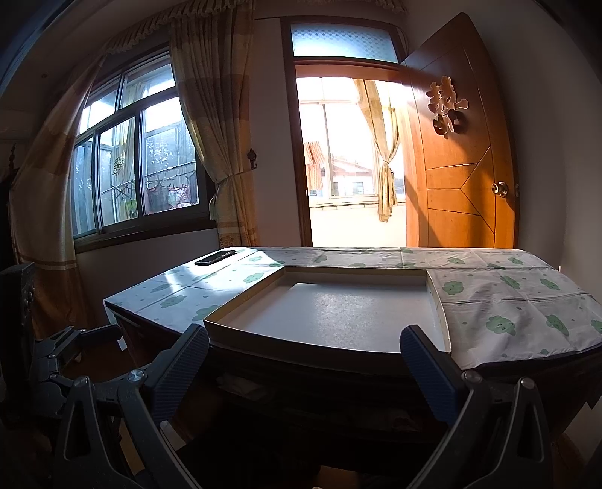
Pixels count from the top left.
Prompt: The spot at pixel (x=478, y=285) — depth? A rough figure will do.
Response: Around 0.3 m

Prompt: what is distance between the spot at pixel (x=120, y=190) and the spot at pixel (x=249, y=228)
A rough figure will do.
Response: Around 1.2 m

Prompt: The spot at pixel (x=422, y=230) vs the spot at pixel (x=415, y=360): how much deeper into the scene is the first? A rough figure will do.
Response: Around 1.2 m

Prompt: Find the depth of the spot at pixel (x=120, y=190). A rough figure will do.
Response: Around 1.3 m

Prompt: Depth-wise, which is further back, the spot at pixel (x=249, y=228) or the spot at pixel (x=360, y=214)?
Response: The spot at pixel (x=360, y=214)

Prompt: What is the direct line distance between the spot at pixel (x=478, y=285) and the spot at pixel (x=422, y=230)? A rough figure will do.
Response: Around 1.1 m

